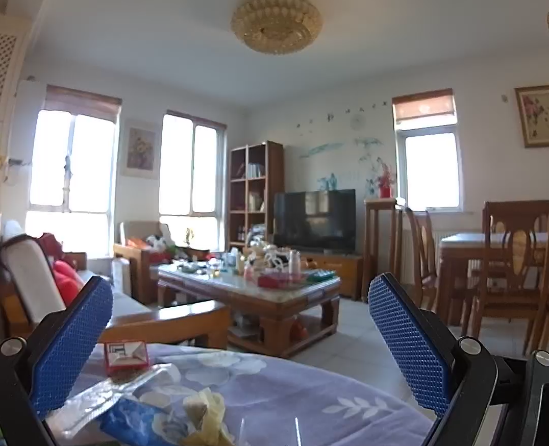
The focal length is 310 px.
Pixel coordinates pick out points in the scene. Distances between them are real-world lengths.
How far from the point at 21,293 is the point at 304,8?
2.583 meters

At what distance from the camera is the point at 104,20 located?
2099 mm

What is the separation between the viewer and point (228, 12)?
7.438ft

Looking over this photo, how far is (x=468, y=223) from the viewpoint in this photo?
298.7 centimetres

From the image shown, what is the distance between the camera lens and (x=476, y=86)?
2814 mm

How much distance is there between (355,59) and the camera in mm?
3184

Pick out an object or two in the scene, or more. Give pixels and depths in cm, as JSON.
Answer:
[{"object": "cloth", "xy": [364, 414], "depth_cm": 26.7}, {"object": "blue wrapper", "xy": [144, 429], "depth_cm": 17.6}, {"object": "yellow wrapper", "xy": [208, 419], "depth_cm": 20.5}]

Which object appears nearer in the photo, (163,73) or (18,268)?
(18,268)

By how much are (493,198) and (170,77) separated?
411.6cm

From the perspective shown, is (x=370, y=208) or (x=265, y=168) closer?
(x=370, y=208)

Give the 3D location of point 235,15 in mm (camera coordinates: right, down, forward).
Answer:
(-278, -1718, 2188)

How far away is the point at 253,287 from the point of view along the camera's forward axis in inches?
81.35

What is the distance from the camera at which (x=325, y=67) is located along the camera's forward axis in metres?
3.455

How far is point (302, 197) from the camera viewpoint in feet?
13.222

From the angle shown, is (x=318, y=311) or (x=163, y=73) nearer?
(x=318, y=311)

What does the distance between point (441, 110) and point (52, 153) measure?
14.385 ft

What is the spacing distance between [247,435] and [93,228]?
11.329 feet

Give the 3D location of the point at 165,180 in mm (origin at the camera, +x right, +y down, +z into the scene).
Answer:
(-1404, -543, 3871)
